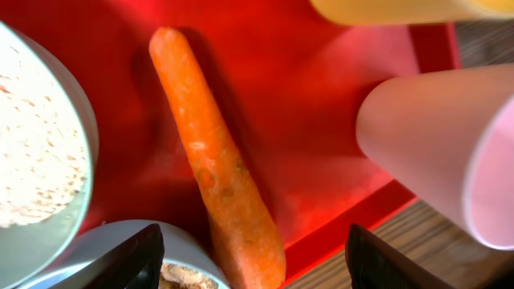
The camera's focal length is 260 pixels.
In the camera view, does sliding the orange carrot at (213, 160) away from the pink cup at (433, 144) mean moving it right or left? Left
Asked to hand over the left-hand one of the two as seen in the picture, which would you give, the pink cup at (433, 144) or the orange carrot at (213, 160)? The orange carrot
